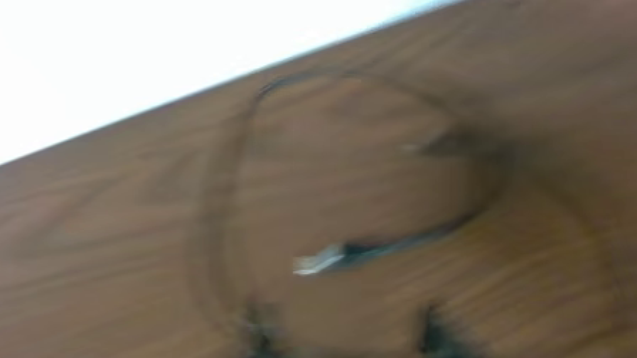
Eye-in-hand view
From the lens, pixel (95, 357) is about 0.34 m away.
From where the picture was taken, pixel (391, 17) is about 0.39 m away.
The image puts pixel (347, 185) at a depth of 0.33 m.
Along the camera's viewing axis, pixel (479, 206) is 0.29 m out.
